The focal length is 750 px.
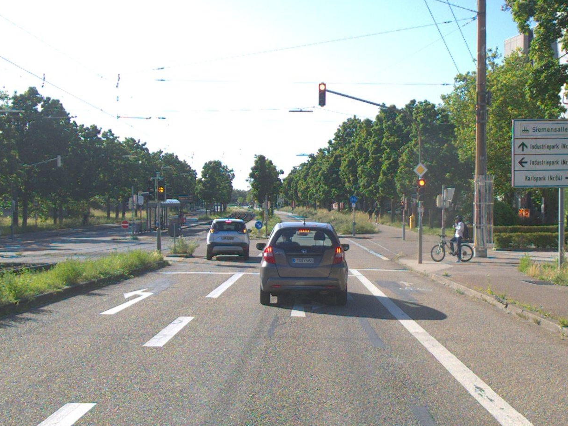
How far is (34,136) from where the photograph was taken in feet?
252

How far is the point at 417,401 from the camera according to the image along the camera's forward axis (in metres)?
6.47

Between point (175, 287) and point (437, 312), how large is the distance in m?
6.81

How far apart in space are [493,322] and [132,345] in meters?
5.80

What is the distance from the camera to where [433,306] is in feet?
45.9

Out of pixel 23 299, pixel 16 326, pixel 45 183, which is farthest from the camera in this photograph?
pixel 45 183

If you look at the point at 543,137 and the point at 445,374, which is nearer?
the point at 445,374

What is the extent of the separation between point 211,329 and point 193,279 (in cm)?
916

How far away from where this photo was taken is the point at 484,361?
8.36 m

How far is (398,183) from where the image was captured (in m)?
64.5

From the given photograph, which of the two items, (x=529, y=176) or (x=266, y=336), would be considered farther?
(x=529, y=176)

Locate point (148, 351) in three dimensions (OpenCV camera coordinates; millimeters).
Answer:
(-1603, 1564, 8973)

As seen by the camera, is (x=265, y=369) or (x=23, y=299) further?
(x=23, y=299)

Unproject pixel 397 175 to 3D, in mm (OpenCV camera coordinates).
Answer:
(9895, -3114, 65177)

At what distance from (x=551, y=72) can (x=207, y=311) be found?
45.5 ft

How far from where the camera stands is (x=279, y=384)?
23.5 ft

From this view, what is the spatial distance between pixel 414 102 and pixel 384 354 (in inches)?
2800

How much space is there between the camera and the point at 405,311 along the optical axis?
13.3m

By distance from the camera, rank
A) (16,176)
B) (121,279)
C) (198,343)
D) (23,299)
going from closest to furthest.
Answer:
(198,343), (23,299), (121,279), (16,176)

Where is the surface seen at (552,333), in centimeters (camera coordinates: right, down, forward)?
(391, 168, 1073)

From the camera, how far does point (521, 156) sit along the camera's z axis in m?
20.6

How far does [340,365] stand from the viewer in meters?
8.00

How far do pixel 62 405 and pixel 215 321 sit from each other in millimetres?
5446
